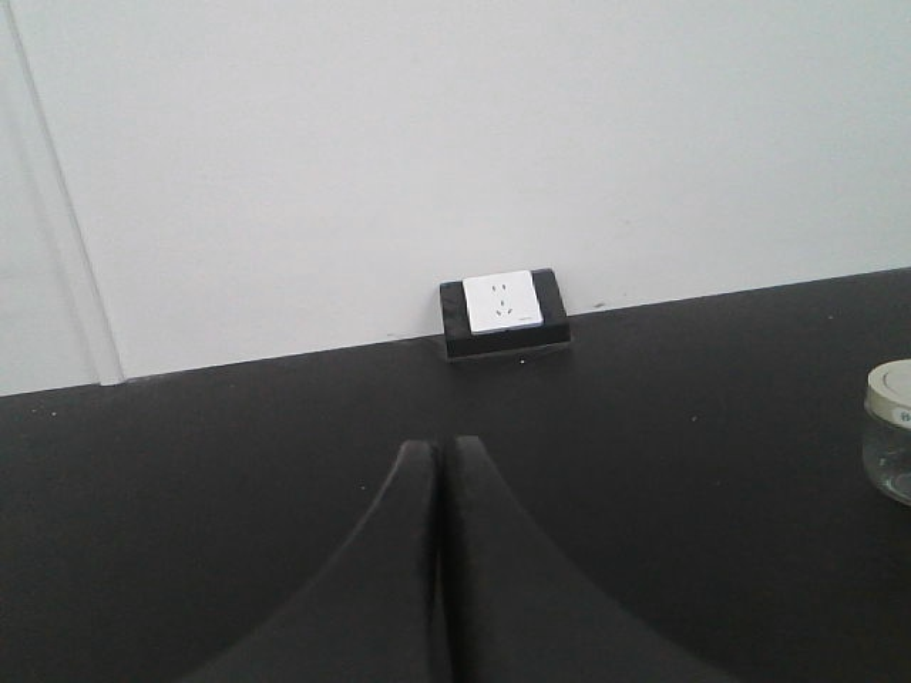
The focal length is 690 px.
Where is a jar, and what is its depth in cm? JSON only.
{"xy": [890, 429], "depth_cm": 45.1}
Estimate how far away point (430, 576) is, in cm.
8.1
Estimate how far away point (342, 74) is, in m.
0.791
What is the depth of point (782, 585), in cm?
41.7
